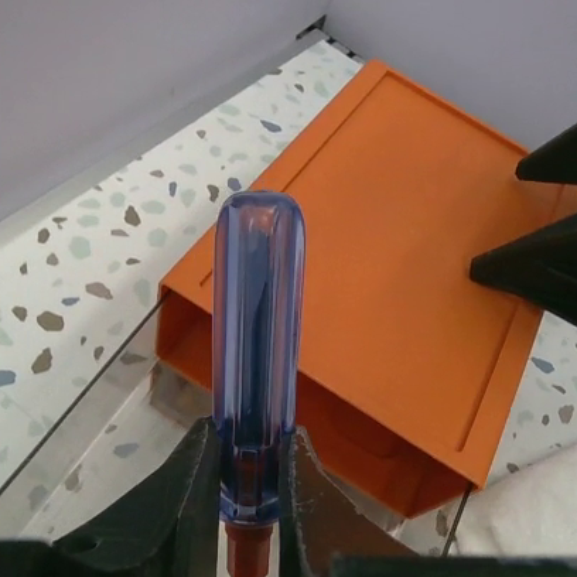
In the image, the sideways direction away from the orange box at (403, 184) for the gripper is left.
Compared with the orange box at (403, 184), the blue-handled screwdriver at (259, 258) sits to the left in the photo.
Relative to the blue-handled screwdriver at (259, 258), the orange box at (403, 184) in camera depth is farther.
